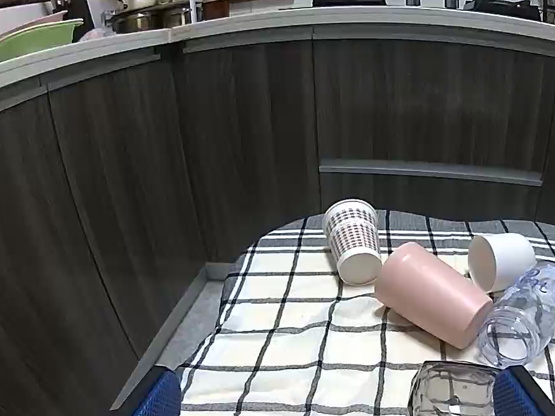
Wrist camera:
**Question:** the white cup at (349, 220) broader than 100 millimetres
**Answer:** No.

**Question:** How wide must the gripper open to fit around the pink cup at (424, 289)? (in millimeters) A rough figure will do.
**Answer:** 66

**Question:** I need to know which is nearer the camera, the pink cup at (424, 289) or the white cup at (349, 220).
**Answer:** pink cup

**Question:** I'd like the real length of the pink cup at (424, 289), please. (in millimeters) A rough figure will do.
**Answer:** 115

